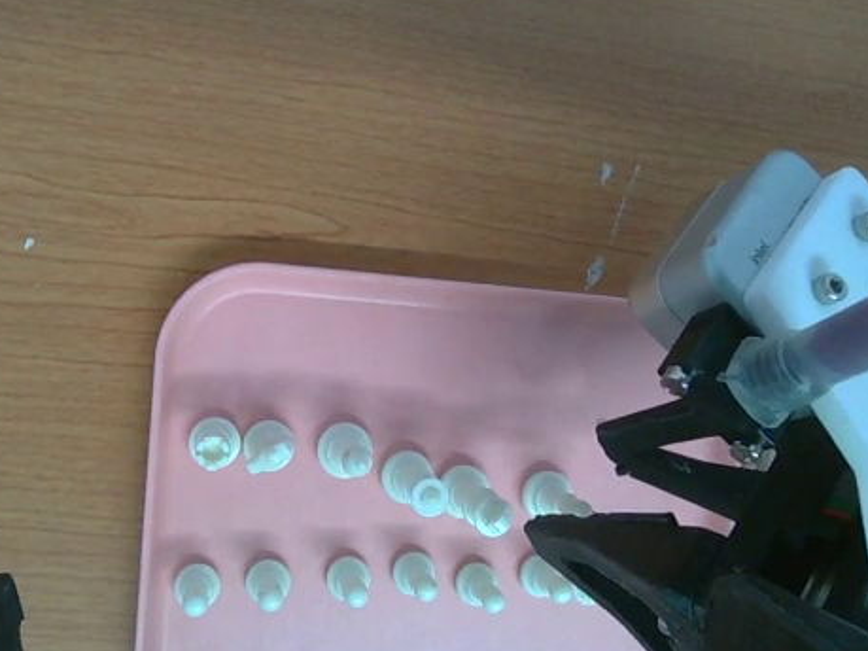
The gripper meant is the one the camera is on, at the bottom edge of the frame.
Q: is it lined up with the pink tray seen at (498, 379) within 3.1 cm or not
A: No
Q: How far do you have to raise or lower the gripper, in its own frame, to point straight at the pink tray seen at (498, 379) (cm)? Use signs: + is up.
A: -5.3
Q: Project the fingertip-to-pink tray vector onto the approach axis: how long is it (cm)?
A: 17.6
